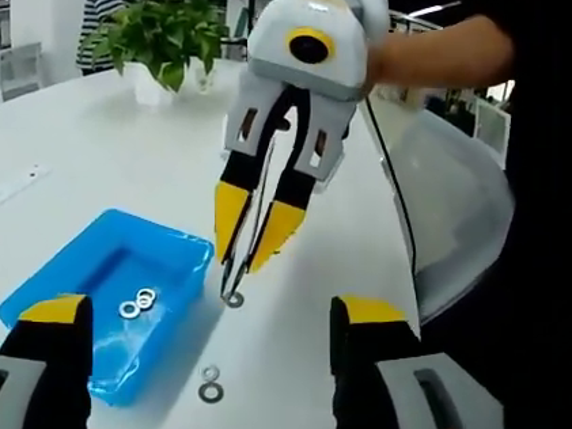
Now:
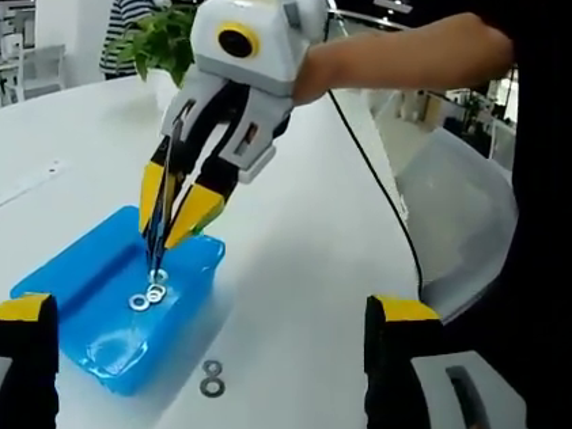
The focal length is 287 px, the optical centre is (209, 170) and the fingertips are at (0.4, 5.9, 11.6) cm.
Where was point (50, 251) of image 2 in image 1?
[38, 261]
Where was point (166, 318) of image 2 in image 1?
[159, 324]
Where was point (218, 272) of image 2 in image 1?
[208, 273]
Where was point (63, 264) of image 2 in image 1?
[51, 273]
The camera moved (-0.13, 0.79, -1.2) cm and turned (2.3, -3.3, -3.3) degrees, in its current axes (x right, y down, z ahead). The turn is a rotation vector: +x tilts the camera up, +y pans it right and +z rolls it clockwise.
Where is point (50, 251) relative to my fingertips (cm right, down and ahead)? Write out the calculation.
Match in image 1: (38, 261)
Lens distortion: too large to triangulate
Depth: about 29.1 cm
Right of the camera: about -18.6 cm
Down from the camera: about 9.5 cm
Offset = (right, down, depth) - fingertips = (-18.6, 9.5, 29.1) - (0.4, 5.9, 11.6) = (-19.0, 3.6, 17.5) cm
If I closed now, would that point be between the fingertips? no
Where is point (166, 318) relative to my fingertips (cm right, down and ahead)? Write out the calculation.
Match in image 1: (159, 324)
Lens distortion: too large to triangulate
Depth: about 18.5 cm
Right of the camera: about -3.1 cm
Down from the camera: about 10.6 cm
Offset = (right, down, depth) - fingertips = (-3.1, 10.6, 18.5) - (0.4, 5.9, 11.6) = (-3.5, 4.7, 6.9) cm
If I closed now, would that point be between the fingertips? no
